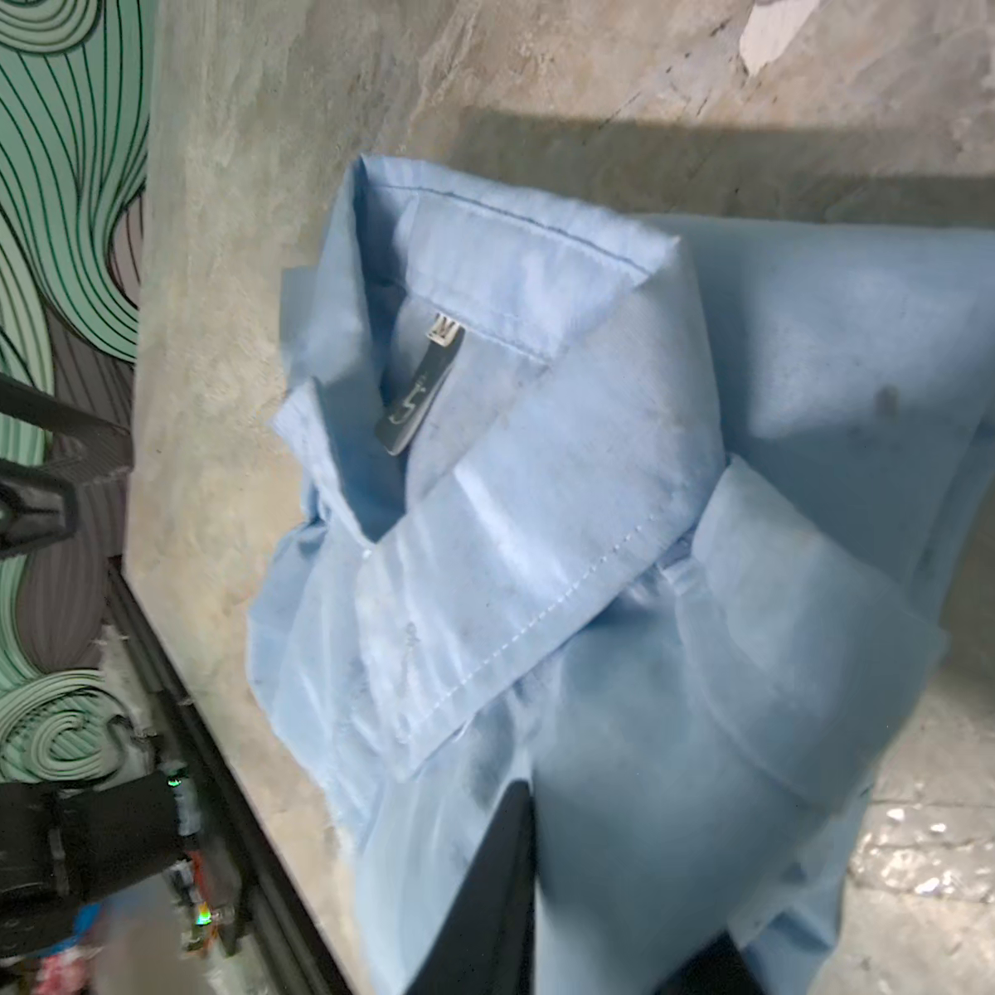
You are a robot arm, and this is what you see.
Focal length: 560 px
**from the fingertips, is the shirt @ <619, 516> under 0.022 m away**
No

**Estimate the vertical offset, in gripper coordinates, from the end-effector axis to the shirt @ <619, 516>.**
Up 0.038 m

